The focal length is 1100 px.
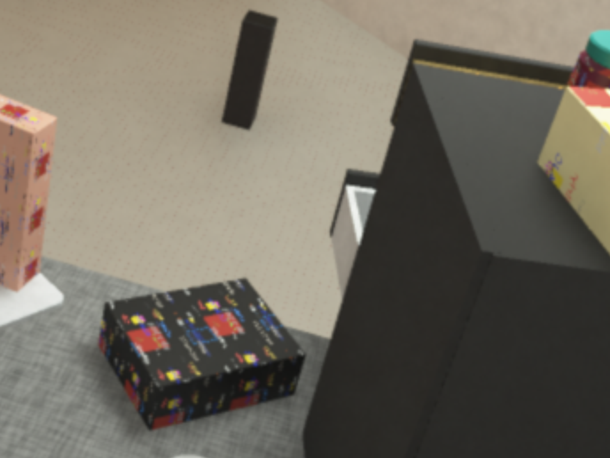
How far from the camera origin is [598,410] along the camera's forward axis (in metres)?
0.870

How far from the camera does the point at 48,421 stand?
1.213m

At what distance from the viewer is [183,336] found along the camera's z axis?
1279 mm

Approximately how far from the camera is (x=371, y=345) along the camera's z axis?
40.78 inches

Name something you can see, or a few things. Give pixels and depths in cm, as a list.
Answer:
- box (199,352): 126.2 cm

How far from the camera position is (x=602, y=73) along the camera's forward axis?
904mm

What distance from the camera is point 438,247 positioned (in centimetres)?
87.5
